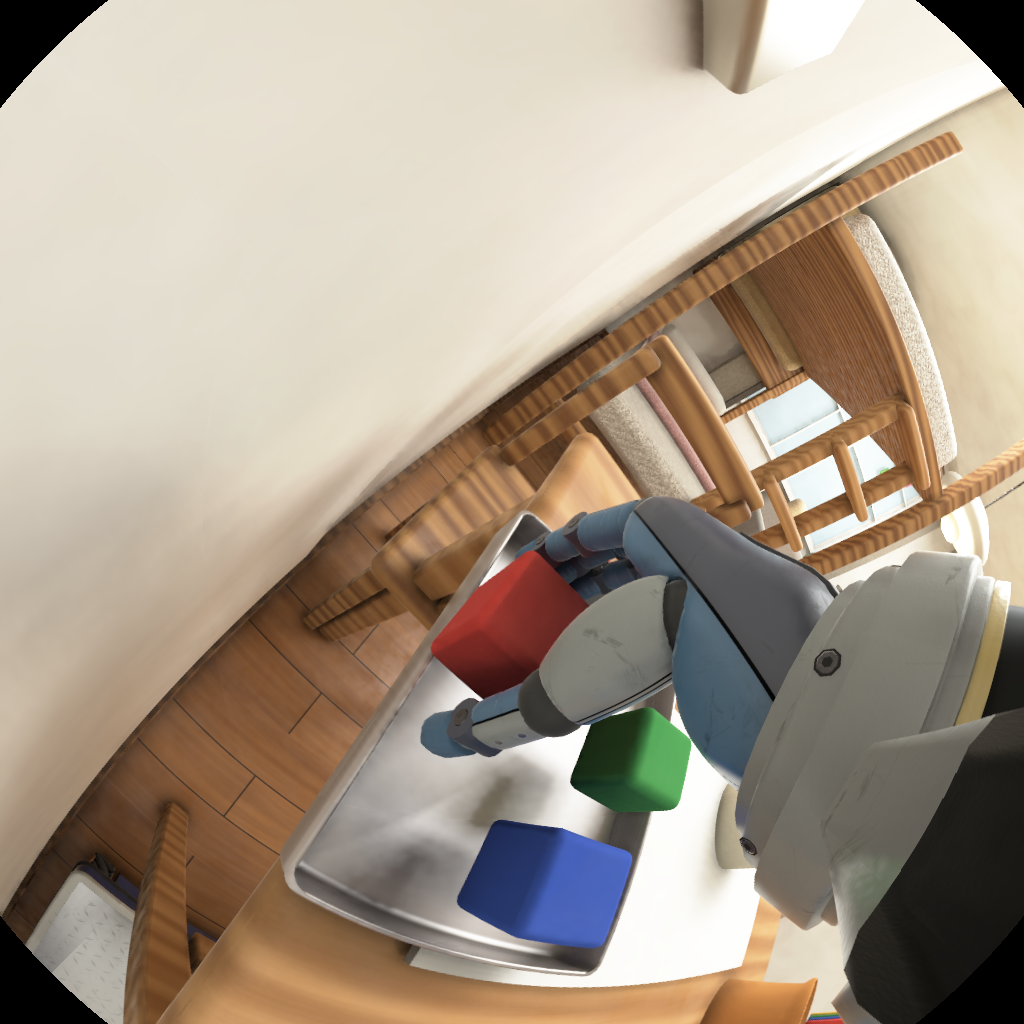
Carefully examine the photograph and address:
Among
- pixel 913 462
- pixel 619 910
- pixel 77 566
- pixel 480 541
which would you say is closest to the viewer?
pixel 77 566

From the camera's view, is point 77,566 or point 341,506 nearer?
point 77,566

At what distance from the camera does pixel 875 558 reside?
9.977 feet

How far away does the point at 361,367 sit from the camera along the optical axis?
0.146 m

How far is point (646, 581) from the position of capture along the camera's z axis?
8.0cm

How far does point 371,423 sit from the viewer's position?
250mm

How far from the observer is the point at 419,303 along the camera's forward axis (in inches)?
5.12

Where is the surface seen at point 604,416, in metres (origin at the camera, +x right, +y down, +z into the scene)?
(0.346, -0.357, 1.414)

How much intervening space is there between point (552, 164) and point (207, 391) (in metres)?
0.116

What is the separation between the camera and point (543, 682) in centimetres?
8.5

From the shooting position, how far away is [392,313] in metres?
0.121

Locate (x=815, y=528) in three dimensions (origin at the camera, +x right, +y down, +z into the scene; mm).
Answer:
(1180, 64, 1211)

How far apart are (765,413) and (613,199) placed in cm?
391.3

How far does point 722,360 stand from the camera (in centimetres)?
308.2

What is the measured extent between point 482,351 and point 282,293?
0.263 metres

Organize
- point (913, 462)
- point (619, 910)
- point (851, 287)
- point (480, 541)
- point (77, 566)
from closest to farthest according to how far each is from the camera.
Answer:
point (77, 566)
point (619, 910)
point (480, 541)
point (851, 287)
point (913, 462)

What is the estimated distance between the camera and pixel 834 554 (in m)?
1.175

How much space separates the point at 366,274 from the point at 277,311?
0.090 feet

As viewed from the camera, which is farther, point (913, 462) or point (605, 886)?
point (913, 462)

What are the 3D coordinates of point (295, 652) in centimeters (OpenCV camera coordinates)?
(-49.6, 32.2, 76.7)

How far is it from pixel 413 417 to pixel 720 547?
13.14 inches

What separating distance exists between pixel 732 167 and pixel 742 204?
0.611m

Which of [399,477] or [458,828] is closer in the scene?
[458,828]
